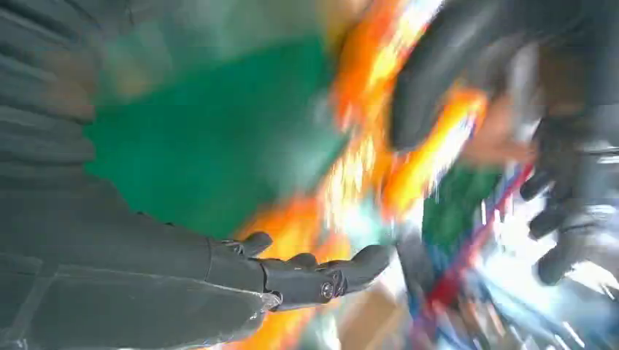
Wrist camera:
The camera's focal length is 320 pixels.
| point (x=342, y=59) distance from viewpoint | 33cm |
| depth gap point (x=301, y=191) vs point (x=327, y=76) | 8cm |
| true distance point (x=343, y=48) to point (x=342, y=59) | 1cm |
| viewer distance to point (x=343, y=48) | 33cm |
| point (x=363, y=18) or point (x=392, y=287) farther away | point (x=392, y=287) |
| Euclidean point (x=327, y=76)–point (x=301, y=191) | 15cm |
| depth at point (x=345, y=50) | 33cm |
